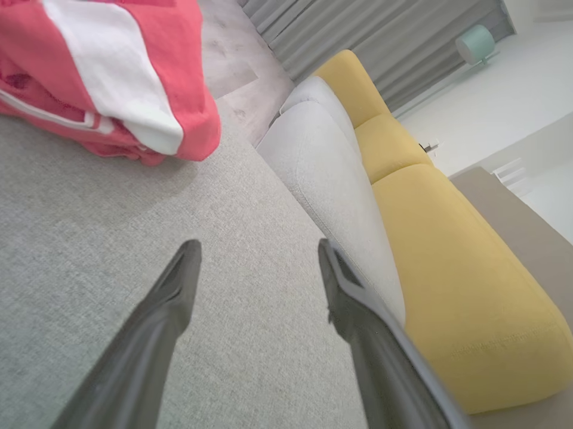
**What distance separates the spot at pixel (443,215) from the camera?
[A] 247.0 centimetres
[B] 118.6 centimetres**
B

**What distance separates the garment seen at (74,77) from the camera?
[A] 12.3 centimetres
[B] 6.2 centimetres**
A

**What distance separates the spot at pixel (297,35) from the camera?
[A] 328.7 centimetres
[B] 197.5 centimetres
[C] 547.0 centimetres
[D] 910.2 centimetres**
A

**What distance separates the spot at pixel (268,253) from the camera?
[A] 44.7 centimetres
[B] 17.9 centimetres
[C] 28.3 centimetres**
C

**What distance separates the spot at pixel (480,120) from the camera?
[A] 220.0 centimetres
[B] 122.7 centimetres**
A

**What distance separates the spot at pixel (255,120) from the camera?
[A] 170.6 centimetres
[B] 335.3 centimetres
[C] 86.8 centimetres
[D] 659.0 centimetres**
A

